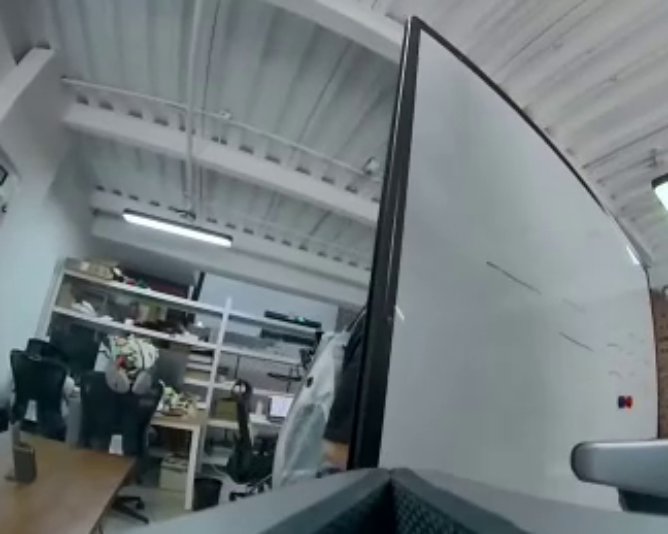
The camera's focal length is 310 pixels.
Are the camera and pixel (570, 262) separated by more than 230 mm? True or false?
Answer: True.
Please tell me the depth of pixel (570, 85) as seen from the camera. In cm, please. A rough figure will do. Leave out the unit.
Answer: 154
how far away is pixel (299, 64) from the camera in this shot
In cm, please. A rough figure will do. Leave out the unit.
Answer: 196
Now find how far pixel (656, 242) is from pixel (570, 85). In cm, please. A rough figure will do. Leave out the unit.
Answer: 264
